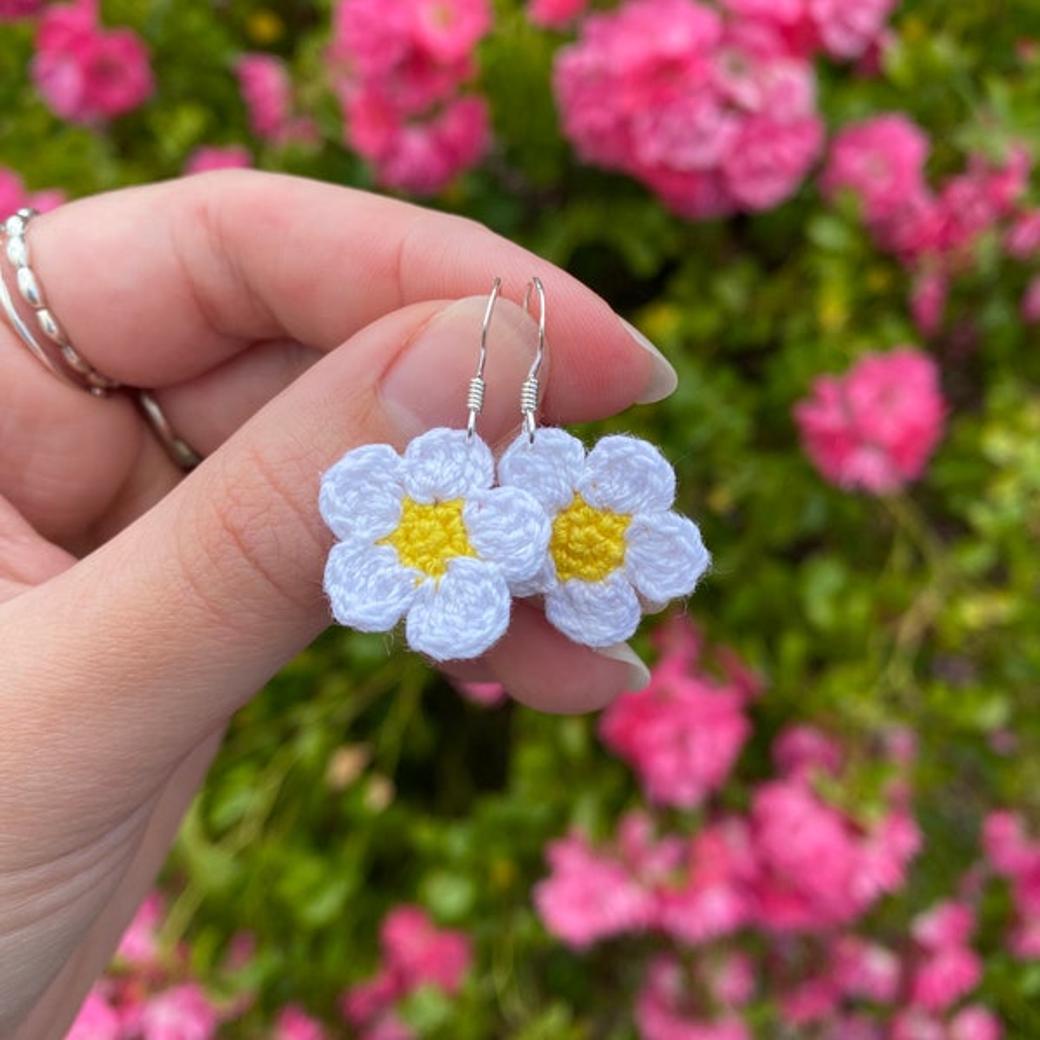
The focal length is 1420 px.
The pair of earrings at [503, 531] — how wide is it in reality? About 3.7 centimeters across.
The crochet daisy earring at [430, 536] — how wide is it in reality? About 2.3 centimeters across.
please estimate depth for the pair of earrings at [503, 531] Roughly 14.1 centimeters.
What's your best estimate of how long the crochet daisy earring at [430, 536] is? around 3.8 centimeters
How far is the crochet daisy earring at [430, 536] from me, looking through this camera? About 14.6 centimeters.
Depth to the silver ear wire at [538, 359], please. The silver ear wire at [538, 359] sits about 15.2 centimeters away.
